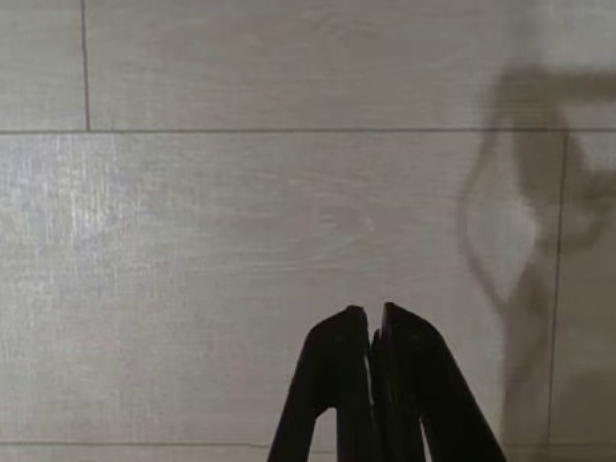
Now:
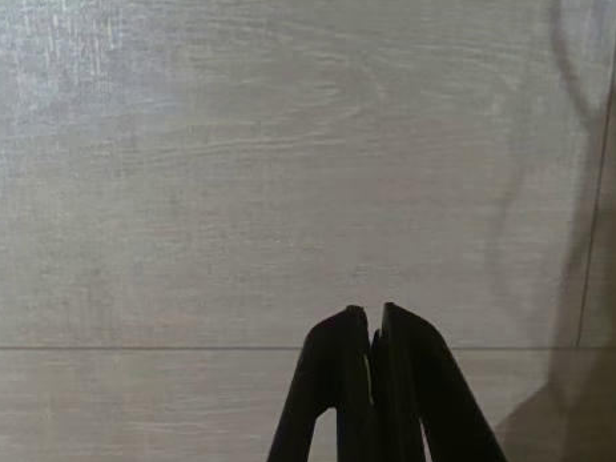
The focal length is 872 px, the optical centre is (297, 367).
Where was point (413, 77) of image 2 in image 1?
[396, 214]
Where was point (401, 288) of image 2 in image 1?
hidden
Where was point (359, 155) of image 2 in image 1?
[353, 276]
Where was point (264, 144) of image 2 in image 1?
[273, 267]
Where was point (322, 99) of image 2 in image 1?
[322, 230]
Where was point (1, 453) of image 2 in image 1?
out of view
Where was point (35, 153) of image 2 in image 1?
[82, 274]
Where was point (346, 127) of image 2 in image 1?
[342, 253]
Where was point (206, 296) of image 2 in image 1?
[222, 396]
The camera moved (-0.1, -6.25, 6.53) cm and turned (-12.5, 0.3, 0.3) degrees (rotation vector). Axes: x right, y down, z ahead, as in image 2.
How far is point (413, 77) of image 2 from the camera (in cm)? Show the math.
Match in image 1: (396, 214)
Lens distortion: small
With the camera's turn undone = (396, 214) rotated by (12.5, -0.3, -0.3) degrees = (396, 6)
Shift in y = 6 - 77 = -71 px
Pixels from centre = 6 - 367 = -361 px
Depth = (focal length · move down - pixels from centre · move ahead) / shift = (872 · (-6.25) - (-361) · 6.53) / (-71) = (-5450 - (-2357.33)) / (-71) = -3092.67 / (-71) = 43.6 cm
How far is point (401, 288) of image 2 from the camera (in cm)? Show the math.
Match in image 1: hidden, so can't triangulate
Depth by eye ≈ 48.0 cm
